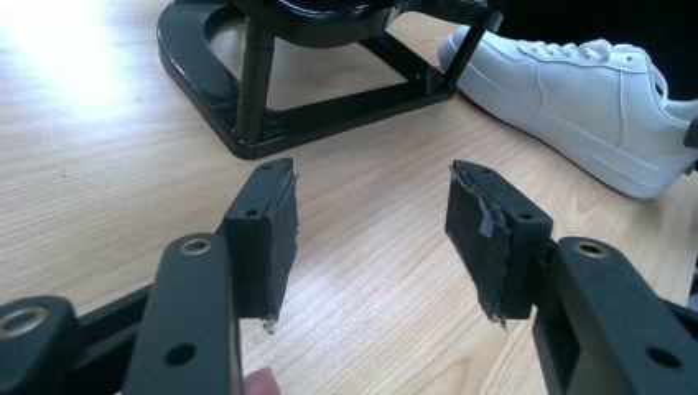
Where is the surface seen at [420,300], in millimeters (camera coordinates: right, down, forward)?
(42, 60, 208)

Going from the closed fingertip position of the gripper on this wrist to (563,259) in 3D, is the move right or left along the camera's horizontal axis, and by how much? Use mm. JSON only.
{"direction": "right", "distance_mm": 37}

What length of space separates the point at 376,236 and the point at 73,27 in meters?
0.28

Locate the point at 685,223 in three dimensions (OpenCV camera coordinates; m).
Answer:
(0.350, 0.026, 0.369)

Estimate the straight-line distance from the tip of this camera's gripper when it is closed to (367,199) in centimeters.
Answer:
14.2

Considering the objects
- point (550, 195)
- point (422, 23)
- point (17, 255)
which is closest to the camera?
point (17, 255)

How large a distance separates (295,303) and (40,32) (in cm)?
27.7

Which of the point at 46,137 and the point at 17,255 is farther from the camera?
the point at 46,137

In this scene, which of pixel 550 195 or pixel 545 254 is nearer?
pixel 545 254

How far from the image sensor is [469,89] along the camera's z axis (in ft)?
1.30

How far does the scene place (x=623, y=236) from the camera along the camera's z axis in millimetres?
319

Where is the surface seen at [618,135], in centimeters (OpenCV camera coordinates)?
(26.6, -6.1, 35.0)

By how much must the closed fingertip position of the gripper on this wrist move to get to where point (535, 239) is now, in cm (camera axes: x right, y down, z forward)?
(3.6, 1.4, -2.9)

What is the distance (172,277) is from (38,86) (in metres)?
0.25

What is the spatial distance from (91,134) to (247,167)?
94 millimetres

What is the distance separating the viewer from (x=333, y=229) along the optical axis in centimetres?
22.3

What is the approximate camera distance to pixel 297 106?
297mm

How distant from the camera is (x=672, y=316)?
5.5 centimetres

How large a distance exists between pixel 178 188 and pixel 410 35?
39.9cm

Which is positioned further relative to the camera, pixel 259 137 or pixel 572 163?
pixel 572 163

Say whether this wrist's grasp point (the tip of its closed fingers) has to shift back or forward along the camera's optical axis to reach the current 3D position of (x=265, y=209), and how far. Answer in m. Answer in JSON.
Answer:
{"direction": "back", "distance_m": 0.027}

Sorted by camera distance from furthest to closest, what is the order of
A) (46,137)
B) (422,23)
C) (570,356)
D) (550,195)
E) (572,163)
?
1. (422,23)
2. (572,163)
3. (550,195)
4. (46,137)
5. (570,356)

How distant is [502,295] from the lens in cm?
8.5

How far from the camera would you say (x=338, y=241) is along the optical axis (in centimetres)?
21.8

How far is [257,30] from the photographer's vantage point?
0.19 m

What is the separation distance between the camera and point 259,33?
0.613ft

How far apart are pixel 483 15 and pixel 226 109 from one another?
217 millimetres
